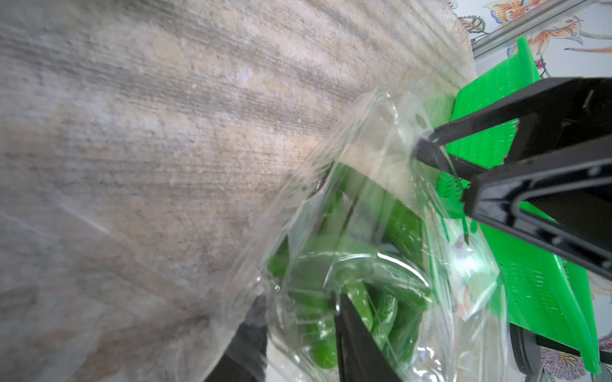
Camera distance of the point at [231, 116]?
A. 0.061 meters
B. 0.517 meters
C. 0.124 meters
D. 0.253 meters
C

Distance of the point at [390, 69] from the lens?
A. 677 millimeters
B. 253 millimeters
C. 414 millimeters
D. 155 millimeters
B

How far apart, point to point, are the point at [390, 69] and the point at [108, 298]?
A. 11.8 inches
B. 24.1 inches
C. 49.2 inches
A

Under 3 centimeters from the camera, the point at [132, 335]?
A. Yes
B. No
B

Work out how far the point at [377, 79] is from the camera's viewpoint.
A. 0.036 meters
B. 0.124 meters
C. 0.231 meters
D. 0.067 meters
C

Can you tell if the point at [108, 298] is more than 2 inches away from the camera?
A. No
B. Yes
B

